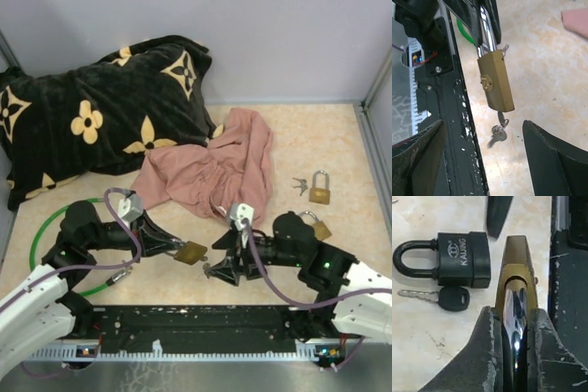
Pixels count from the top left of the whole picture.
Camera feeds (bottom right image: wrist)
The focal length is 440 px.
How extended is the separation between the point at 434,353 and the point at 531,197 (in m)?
0.23

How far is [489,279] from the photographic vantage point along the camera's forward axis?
402 mm

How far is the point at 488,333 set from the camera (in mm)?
117

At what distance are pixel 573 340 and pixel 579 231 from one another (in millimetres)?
134

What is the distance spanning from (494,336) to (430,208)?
370 mm

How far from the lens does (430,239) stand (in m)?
0.42

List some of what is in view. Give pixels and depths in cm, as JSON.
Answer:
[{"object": "black-headed key", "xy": [437, 296], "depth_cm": 40.7}, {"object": "black padlock", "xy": [443, 259], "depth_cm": 40.2}]

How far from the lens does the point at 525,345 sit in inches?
4.45

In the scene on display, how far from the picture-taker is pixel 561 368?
0.09 metres

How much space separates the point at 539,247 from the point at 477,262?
94 millimetres

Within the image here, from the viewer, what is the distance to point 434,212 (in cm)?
46.1

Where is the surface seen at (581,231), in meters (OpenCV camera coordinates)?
(0.103, -0.070, 0.480)

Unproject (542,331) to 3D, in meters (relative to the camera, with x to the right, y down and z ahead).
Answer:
(0.015, 0.010, 0.118)

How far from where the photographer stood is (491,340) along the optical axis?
4.39 inches

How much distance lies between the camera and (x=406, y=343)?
37.5 centimetres
